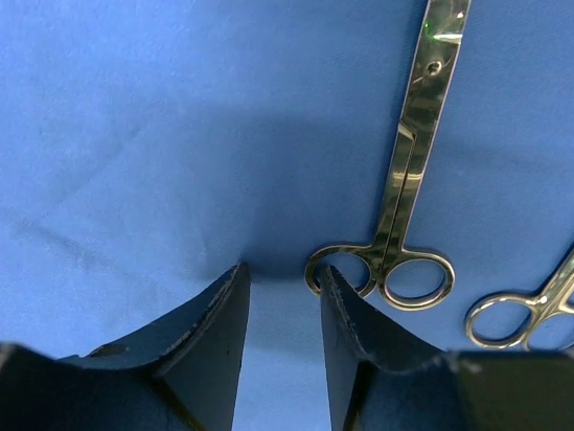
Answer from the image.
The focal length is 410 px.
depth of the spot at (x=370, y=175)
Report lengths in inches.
4.9
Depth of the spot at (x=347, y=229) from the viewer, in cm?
13.7
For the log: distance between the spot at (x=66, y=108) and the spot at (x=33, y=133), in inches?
0.6
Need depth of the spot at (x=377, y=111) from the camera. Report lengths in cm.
11.3
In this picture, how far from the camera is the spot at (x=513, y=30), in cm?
9.9
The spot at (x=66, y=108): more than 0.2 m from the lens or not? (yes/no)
No
